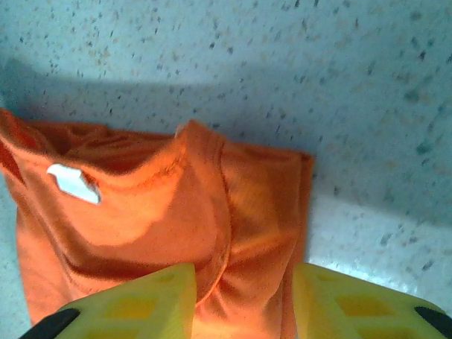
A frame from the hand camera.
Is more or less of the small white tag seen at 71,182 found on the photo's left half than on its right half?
more
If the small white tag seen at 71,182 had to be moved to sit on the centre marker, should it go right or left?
right
